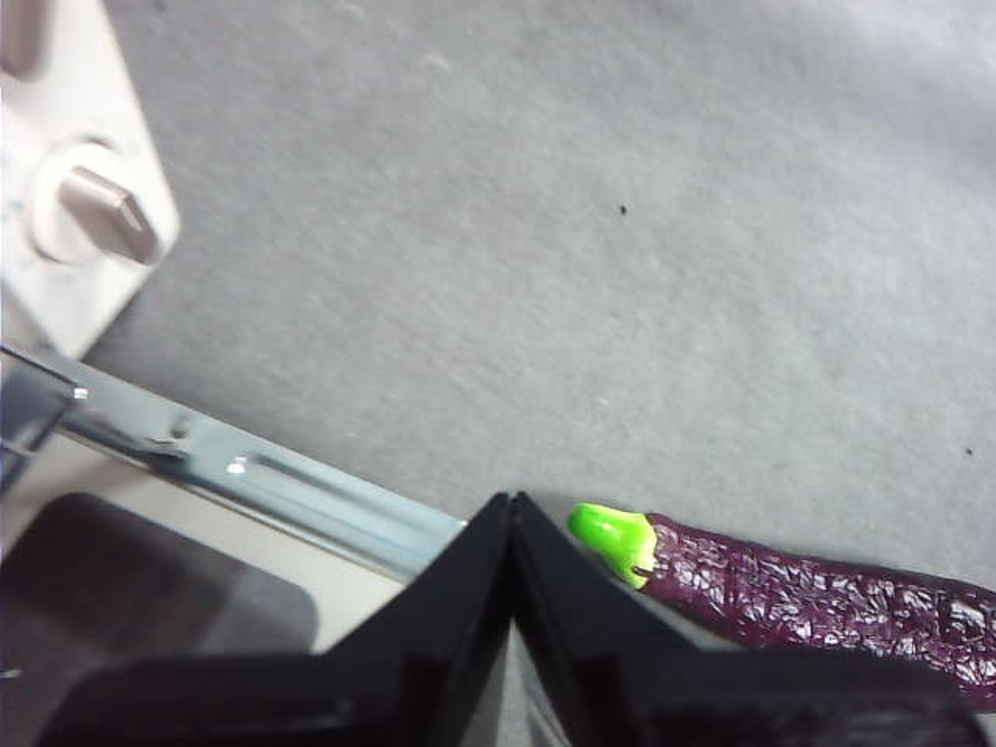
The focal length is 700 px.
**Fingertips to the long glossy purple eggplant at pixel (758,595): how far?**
Looks like 5.9 inches.

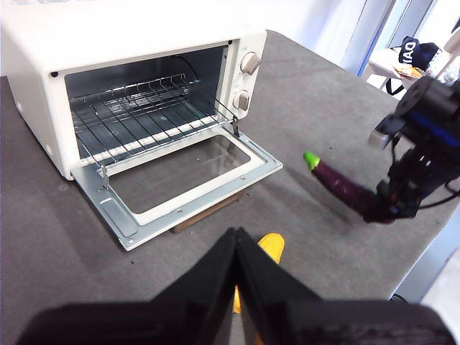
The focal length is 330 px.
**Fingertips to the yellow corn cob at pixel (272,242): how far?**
Looks like 13.1 inches.

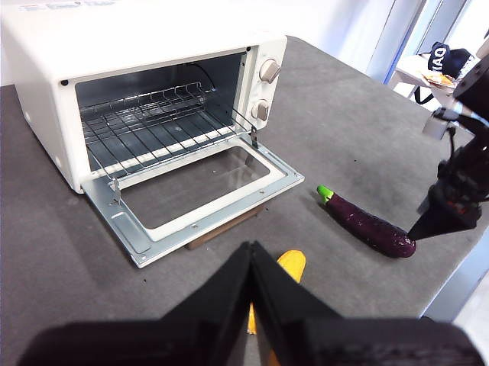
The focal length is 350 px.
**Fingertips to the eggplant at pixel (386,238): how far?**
Looks like 17.5 inches.

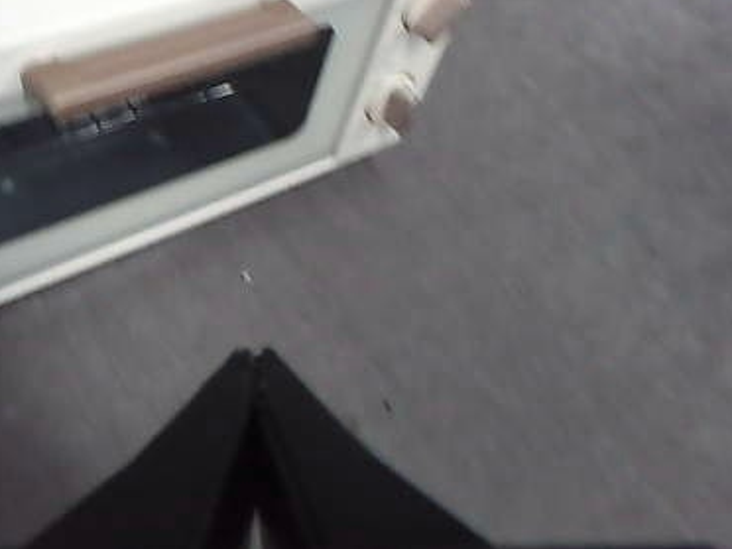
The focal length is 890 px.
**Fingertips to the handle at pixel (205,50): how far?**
Looks like 11.1 inches.

